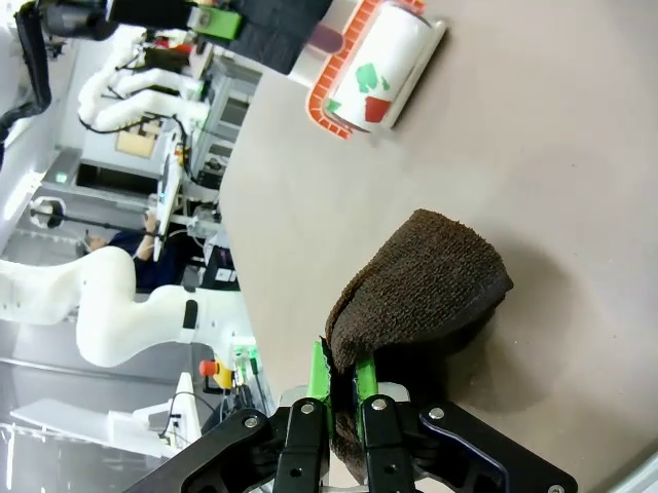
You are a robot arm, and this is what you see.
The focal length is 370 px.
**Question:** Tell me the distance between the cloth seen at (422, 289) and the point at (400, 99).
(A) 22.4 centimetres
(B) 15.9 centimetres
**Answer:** A

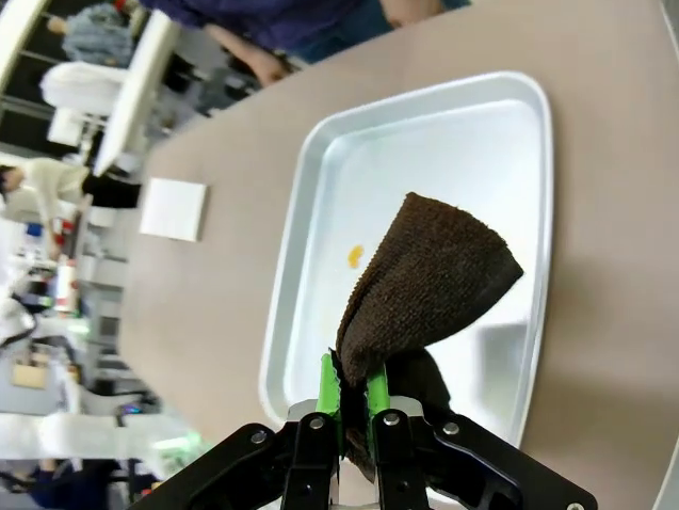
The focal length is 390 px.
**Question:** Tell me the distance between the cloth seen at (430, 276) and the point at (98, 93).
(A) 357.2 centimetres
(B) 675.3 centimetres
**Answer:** A

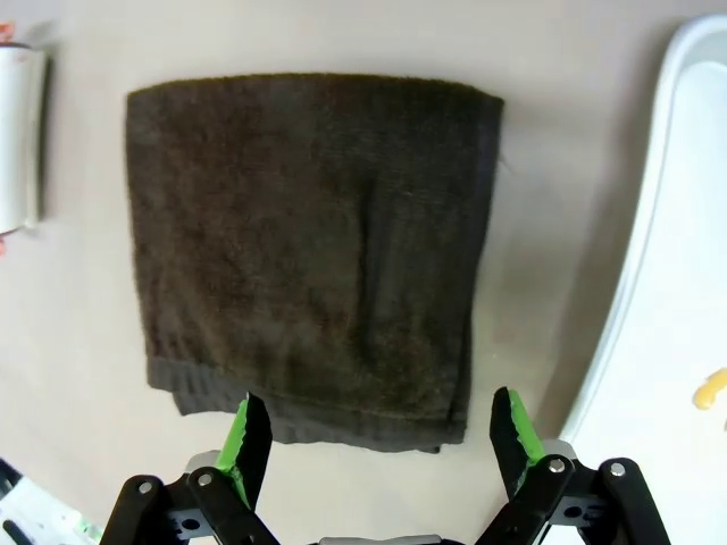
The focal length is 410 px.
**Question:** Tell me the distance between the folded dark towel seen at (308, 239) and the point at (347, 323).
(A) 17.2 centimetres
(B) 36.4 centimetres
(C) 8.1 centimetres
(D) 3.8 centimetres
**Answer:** D

